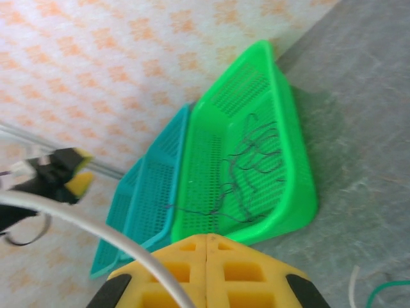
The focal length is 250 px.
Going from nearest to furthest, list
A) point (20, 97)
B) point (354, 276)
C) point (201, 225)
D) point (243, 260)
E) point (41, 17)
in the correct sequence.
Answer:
point (243, 260), point (354, 276), point (201, 225), point (41, 17), point (20, 97)

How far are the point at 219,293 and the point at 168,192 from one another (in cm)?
70.3

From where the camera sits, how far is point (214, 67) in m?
0.608

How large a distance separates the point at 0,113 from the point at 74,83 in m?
0.309

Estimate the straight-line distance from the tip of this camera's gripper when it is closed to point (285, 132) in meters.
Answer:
0.235

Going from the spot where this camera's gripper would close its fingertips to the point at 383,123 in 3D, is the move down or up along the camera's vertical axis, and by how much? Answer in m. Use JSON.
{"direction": "up", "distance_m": 0.071}

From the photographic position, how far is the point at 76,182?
0.509m

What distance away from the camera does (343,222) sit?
29.8 centimetres

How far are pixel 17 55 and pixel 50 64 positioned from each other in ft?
0.255

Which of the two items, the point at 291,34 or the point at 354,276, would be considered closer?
the point at 354,276

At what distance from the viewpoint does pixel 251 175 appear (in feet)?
1.536

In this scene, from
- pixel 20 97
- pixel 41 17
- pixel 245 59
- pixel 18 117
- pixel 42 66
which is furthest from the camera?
pixel 18 117

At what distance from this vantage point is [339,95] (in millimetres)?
383

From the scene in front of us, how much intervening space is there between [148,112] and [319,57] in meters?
0.474

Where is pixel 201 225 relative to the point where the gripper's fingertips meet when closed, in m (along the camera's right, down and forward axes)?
(-0.012, 0.098, 0.364)

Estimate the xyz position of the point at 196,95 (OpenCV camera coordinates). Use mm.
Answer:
(-30, -151, 678)

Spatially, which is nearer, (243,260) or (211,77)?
(243,260)

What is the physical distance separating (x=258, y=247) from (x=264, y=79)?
331mm

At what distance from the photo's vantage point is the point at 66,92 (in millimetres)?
696

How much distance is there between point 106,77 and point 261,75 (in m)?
0.401

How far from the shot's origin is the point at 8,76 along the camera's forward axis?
665 millimetres

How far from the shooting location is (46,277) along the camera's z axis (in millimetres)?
710

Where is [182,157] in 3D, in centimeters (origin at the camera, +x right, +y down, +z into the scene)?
(-5.3, 1.3, 52.5)

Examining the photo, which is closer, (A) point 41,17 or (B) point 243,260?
(B) point 243,260

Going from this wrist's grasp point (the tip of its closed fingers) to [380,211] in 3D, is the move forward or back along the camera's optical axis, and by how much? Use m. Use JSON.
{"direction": "forward", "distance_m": 0.176}

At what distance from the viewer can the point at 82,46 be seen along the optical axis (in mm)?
587

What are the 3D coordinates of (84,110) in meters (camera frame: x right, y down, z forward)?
(-0.370, -0.123, 0.747)
